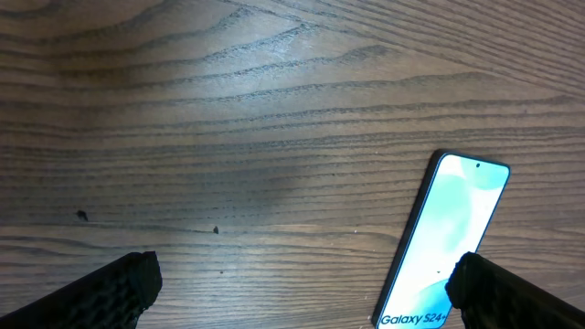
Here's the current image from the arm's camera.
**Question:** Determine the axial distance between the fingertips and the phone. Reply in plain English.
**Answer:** About 4.8 inches along the axis.

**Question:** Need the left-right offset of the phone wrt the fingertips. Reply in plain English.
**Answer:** That's 5.1 inches right.

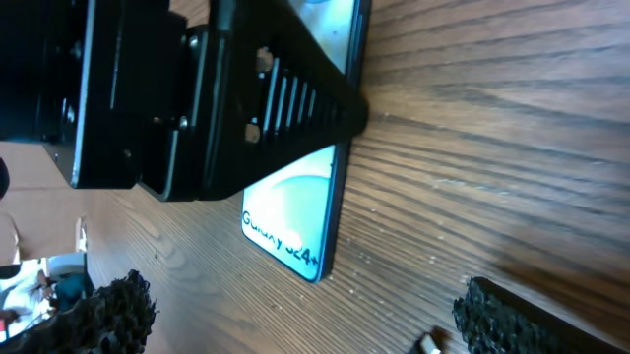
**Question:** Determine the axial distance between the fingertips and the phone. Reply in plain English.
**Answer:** About 3.1 inches along the axis.

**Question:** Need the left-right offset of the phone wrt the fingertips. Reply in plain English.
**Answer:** That's 0.4 inches left.

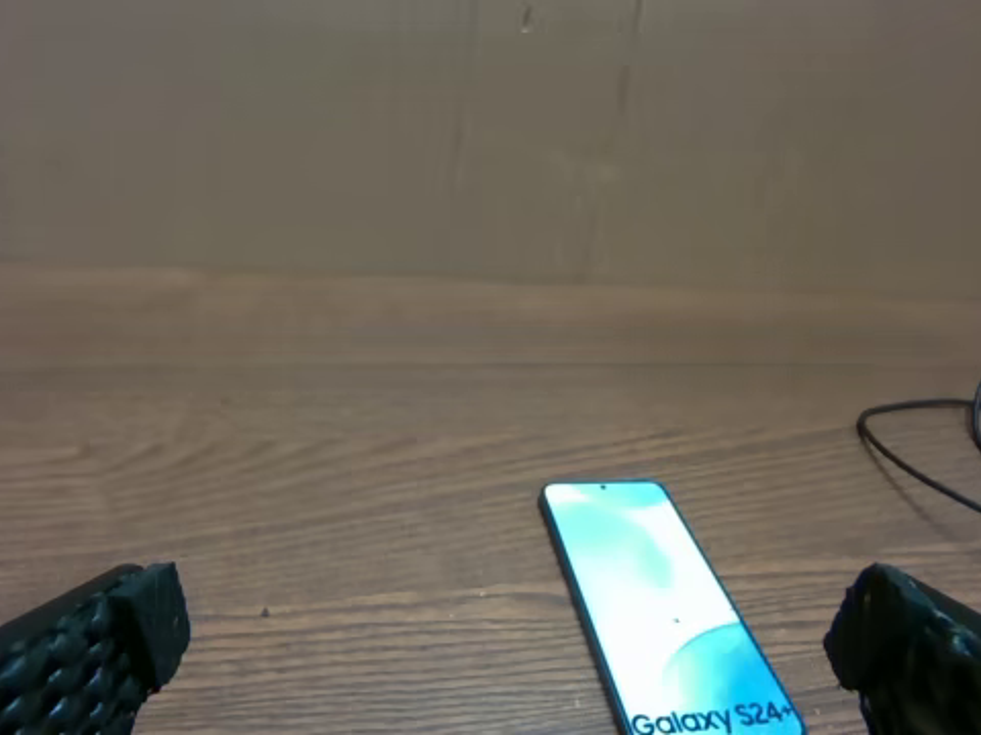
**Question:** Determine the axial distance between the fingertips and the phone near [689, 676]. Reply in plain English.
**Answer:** About 4.8 inches along the axis.

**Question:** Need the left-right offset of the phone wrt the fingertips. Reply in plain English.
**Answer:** That's 3.4 inches right.

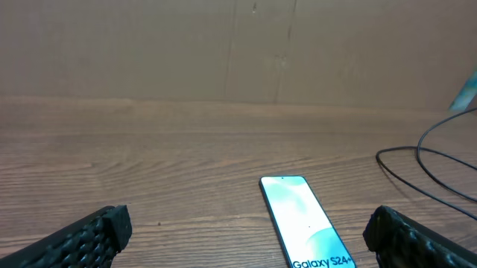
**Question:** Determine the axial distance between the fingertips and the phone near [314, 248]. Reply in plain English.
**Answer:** About 4.7 inches along the axis.

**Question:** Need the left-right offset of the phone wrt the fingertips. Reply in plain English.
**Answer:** That's 3.4 inches right.

